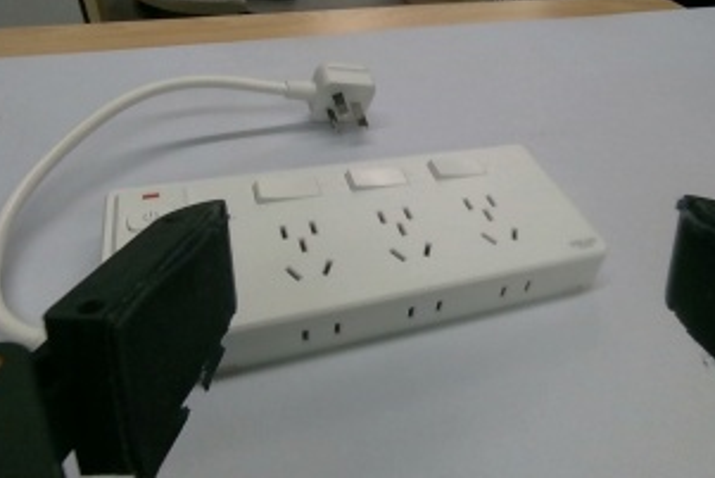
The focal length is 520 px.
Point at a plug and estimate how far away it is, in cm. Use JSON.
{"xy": [336, 96], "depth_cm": 30.6}
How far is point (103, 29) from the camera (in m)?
0.427
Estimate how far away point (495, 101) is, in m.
0.378
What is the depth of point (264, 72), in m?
0.367
